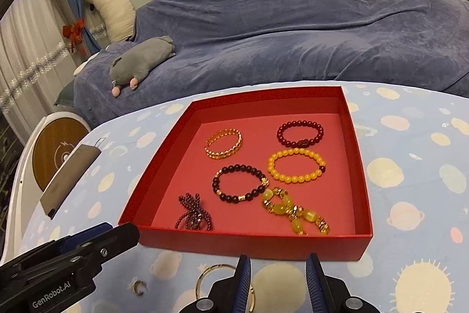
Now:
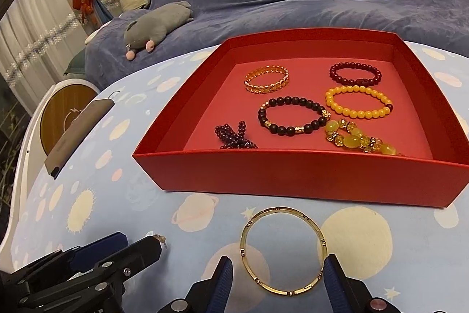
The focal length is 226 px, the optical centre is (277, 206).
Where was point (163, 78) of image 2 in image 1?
[142, 132]
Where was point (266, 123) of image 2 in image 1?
[218, 191]
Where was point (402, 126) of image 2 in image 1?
[331, 187]
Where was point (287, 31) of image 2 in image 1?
[242, 94]
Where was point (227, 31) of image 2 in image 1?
[204, 72]
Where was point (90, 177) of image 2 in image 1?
[84, 225]
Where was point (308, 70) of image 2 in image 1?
[260, 132]
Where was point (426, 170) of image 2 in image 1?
[322, 240]
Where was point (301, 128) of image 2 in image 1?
[243, 197]
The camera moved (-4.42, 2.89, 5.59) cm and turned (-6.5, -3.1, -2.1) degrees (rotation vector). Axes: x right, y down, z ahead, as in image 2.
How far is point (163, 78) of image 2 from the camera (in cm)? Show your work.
Same point in image 1: (142, 132)
Lens distortion: too large to triangulate
Depth by eye: about 34.1 cm
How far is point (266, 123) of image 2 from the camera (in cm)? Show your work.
Same point in image 1: (218, 191)
Lens distortion: too large to triangulate
Depth by eye: about 19.9 cm
